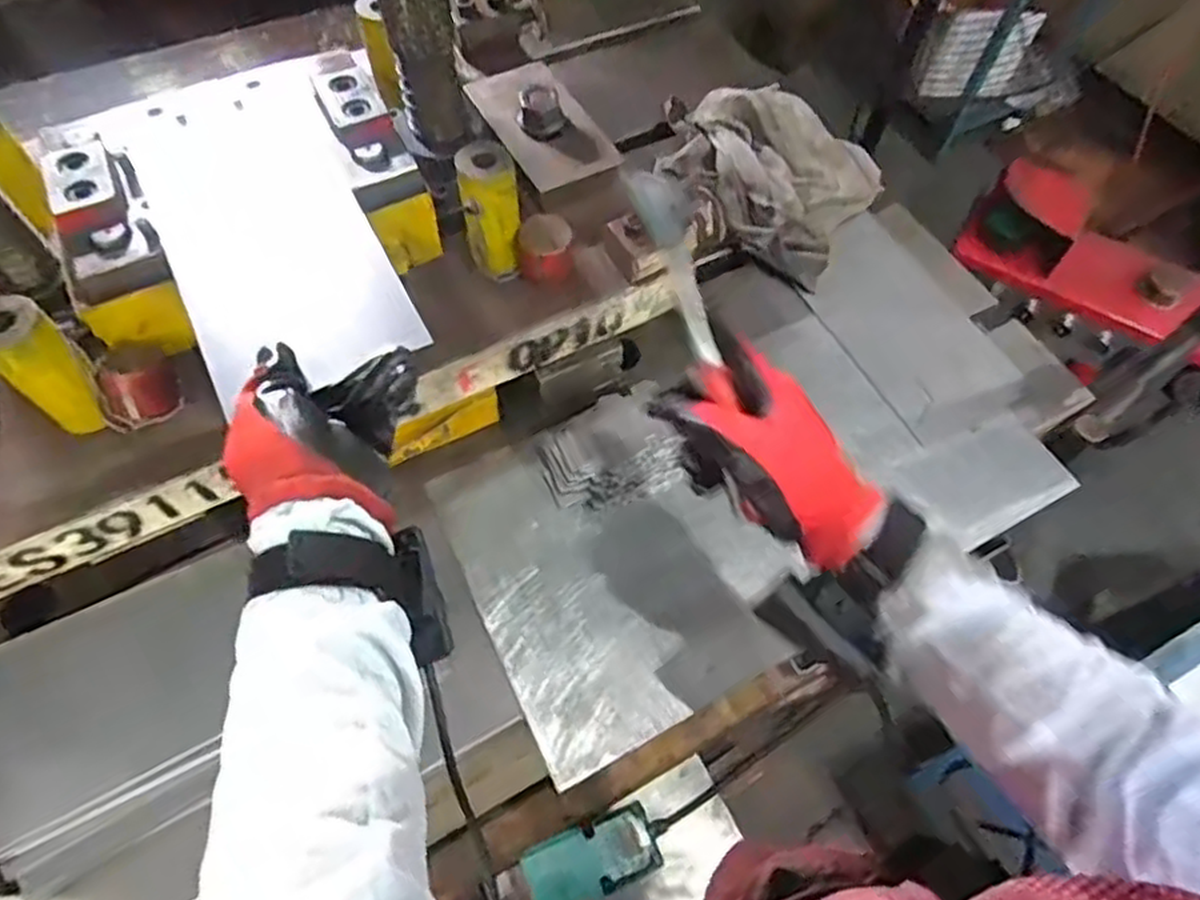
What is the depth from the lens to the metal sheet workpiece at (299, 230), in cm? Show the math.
Edge pixels: (212, 96), (321, 386)
Real size across the line of sight ≈ 20.2 cm
Size in pixels = √((321 − 212)² + (386 − 96)²) = 310 px
Focal length ≈ 760 px
Depth = focal length × real size / size in pixels = 760 × 20.2 / 310 = 49.5 cm
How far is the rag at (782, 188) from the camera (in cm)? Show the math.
Edge pixels: (668, 111), (831, 245)
Real size across the line of sight ≈ 21.9 cm
Size in pixels = √((831 − 668)² + (245 − 111)²) = 211 px
Depth = focal length × real size / size in pixels = 760 × 21.9 / 211 = 78.9 cm
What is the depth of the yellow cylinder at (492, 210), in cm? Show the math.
Edge pixels: (481, 139), (500, 280)
Real size across the line of sight ≈ 10.3 cm
Size in pixels = √((500 − 481)² + (280 − 139)²) = 142 px
Depth = focal length × real size / size in pixels = 760 × 10.3 / 142 = 55.1 cm
